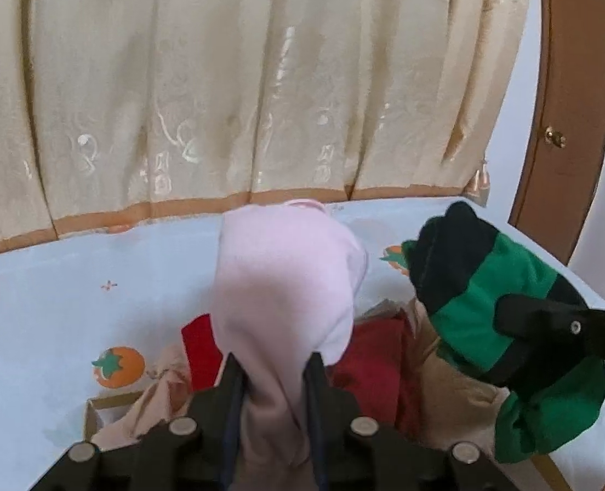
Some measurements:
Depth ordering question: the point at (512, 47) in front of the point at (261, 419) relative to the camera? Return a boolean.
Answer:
false
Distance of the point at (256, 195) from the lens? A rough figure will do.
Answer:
21 inches
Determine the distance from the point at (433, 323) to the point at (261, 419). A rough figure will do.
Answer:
4 inches
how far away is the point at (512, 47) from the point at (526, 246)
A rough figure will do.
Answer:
17 inches
